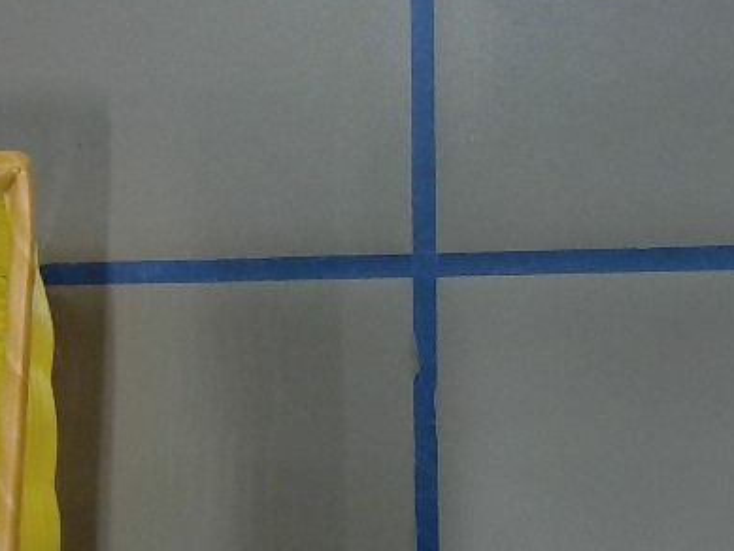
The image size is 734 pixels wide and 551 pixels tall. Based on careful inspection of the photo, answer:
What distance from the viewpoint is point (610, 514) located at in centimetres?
34.9

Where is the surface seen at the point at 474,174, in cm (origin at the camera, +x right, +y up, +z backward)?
(4.6, 4.3, -36.9)

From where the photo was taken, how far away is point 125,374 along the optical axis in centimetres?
39.0

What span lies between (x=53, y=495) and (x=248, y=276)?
0.118m

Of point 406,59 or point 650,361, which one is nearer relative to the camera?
point 650,361

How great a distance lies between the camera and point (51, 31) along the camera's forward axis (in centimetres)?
41.1

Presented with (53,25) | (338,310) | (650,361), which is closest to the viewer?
(650,361)

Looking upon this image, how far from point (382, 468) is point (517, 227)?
11.7 centimetres

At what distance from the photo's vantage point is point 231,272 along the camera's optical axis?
385mm

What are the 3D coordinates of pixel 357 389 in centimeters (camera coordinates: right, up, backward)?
(-0.4, -4.8, -37.2)

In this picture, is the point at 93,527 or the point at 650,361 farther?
the point at 93,527

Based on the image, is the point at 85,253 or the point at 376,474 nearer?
the point at 376,474

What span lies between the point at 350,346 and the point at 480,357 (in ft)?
0.183

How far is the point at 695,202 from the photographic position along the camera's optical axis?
35.0 cm

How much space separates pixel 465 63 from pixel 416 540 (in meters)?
0.203

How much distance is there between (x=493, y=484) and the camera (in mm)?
359

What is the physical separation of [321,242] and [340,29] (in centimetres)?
9.4

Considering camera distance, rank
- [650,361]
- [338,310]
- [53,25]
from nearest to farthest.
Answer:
[650,361] < [338,310] < [53,25]

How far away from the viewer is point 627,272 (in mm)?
354

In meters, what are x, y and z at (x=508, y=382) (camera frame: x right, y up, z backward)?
(0.059, -0.045, -0.360)

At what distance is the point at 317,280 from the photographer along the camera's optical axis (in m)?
0.378

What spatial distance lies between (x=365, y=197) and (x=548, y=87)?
0.091m

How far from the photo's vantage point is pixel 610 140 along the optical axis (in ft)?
1.177
